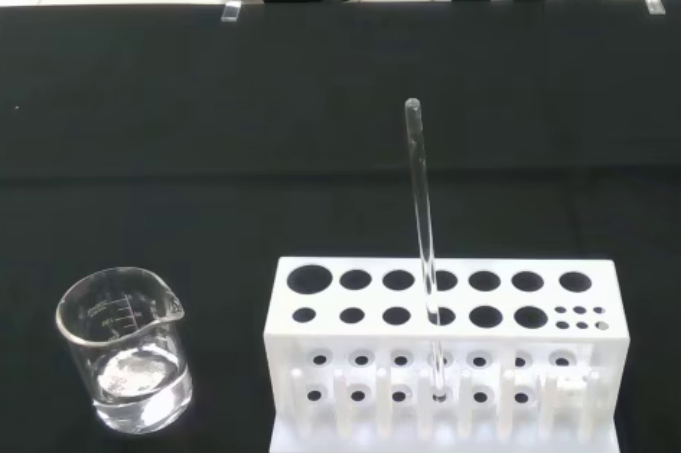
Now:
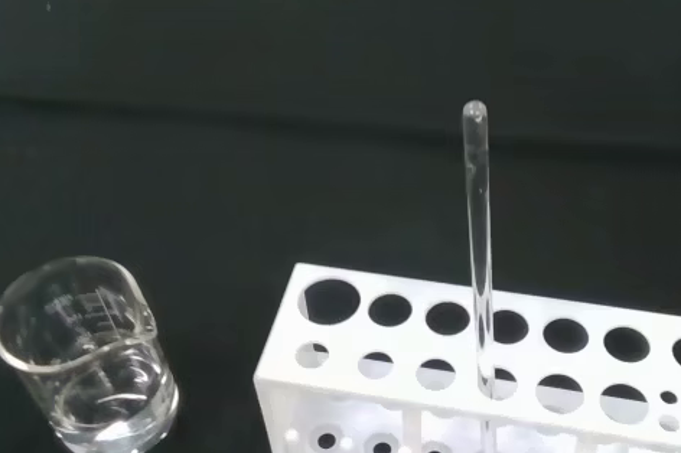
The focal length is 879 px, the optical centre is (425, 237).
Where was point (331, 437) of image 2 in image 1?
[318, 393]
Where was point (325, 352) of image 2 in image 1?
[313, 312]
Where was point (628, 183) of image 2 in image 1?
[515, 193]
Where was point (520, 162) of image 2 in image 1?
[431, 186]
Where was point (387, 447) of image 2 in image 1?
[362, 394]
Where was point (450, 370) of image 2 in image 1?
[406, 312]
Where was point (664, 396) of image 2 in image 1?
[557, 309]
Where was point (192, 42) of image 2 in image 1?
[148, 124]
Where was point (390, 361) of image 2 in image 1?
[362, 312]
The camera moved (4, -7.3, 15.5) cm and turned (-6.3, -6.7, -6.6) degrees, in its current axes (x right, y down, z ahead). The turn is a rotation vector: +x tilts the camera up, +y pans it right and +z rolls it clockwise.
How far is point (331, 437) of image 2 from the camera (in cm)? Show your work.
Match in image 1: (318, 393)
Lens distortion: small
Without the rotation = (318, 393) rotated by (6.3, 6.7, 6.6) degrees = (411, 287)
Parallax in y = 287 − 437 = -150 px
Pixels from centre = 287 − 237 = 50 px
Depth = (focal length × move down − pixels from centre × move ahead) ÷ parallax = (879 × (-7.3) − 50 × 15.5) ÷ (-150) = (-6416.7 − 775) ÷ (-150) = -7191.7 ÷ (-150) = 47.9 cm
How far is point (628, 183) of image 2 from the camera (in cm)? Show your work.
Match in image 1: (515, 193)
Lens distortion: small
Without the rotation = (515, 193) rotated by (6.3, 6.7, 6.6) degrees = (632, 111)
Parallax in y = 111 − 183 = -72 px
Pixels from centre = 111 − 237 = -126 px
Depth = (focal length × move down − pixels from centre × move ahead) ÷ parallax = (879 × (-7.3) − (-126) × 15.5) ÷ (-72) = (-6416.7 − (-1953)) ÷ (-72) = -4463.7 ÷ (-72) = 62.0 cm
